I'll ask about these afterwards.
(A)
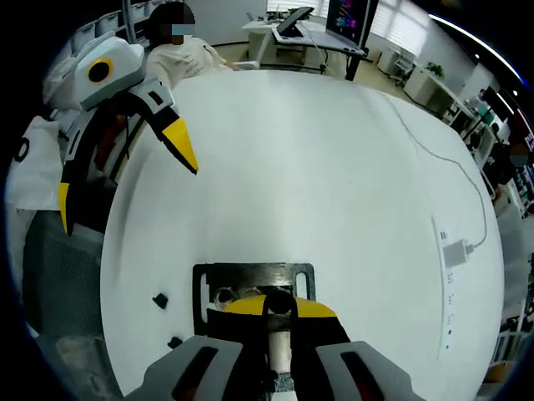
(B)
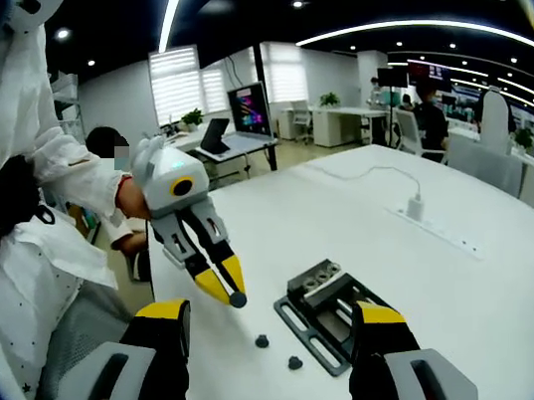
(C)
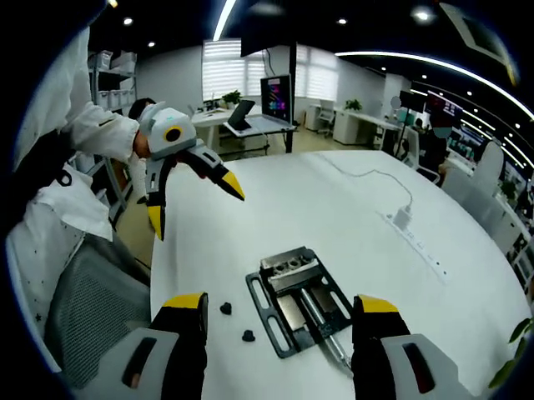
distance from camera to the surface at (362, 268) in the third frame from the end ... 20 centimetres.
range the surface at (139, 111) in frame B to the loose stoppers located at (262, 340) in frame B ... 441 centimetres.
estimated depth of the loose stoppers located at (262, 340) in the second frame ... 24 centimetres.
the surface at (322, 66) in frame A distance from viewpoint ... 63 centimetres.
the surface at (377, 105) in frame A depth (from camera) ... 36 centimetres.
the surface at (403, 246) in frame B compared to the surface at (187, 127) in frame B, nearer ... The surface at (403, 246) in frame B.
